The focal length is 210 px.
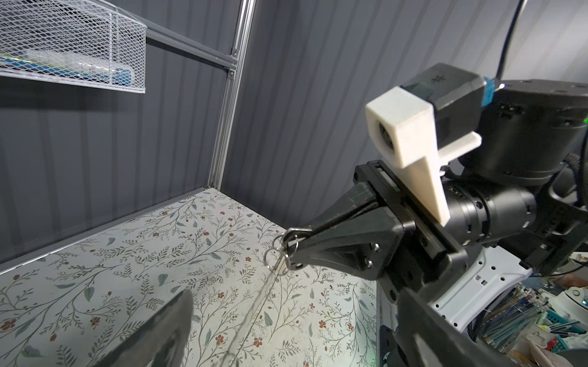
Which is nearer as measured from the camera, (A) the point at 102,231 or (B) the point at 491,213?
(B) the point at 491,213

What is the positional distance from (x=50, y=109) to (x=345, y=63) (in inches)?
26.87

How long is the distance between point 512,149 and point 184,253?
2.044 feet

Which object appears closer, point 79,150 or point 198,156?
point 79,150

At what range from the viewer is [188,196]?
75.0cm

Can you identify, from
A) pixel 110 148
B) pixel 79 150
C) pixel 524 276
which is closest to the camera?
pixel 524 276

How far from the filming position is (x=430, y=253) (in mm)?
135

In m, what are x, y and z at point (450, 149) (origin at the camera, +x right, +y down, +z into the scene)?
(0.084, -0.017, 0.110)

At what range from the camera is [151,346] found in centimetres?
6.8

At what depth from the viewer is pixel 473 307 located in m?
0.359

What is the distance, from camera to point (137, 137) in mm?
539

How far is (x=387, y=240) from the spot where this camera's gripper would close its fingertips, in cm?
8.4

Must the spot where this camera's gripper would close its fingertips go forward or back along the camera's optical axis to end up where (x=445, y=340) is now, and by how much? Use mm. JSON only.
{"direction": "back", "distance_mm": 28}

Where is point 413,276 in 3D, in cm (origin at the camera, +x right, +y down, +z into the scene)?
(8.3, 6.1, 14.4)

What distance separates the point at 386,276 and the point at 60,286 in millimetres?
572

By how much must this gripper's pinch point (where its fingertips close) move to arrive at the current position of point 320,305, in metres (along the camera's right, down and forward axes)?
(0.070, 0.249, 0.447)

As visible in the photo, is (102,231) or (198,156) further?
(198,156)

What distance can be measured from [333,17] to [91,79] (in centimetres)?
59.6

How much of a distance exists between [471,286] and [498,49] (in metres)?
0.523

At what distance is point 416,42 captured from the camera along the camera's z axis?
0.546 metres

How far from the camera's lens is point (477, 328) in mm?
618

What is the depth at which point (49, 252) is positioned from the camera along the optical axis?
1.415ft

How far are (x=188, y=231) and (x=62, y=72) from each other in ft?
1.374

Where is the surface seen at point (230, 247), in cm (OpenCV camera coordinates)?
(-18.7, 17.7, 60.9)

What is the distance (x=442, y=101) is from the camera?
9.5 cm

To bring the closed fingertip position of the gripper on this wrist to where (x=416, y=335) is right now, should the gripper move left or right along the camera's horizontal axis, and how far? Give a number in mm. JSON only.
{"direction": "right", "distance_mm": 48}

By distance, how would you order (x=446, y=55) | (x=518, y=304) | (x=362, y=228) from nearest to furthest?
(x=362, y=228) < (x=446, y=55) < (x=518, y=304)
